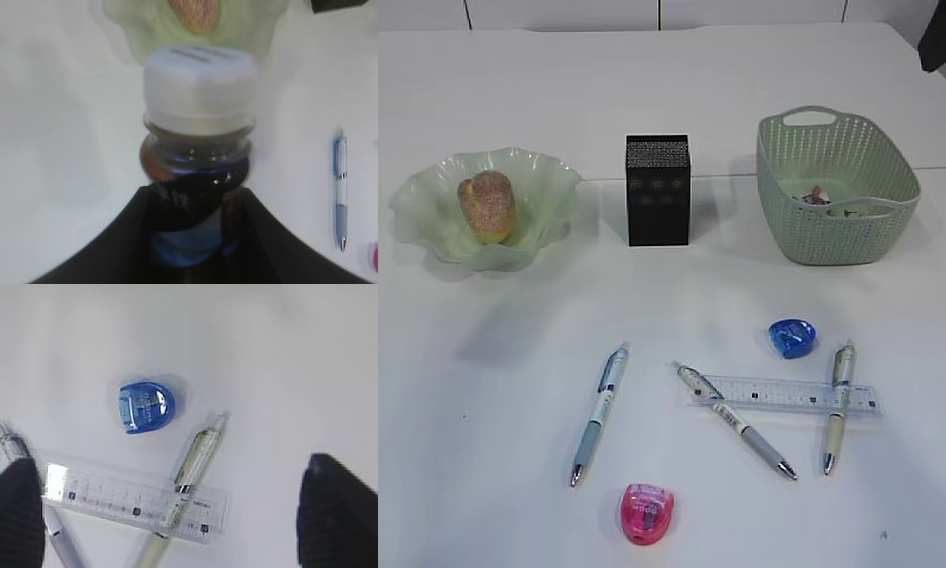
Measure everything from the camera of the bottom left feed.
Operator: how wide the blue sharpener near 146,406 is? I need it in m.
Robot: 0.04 metres
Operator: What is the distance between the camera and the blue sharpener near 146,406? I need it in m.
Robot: 0.40 metres
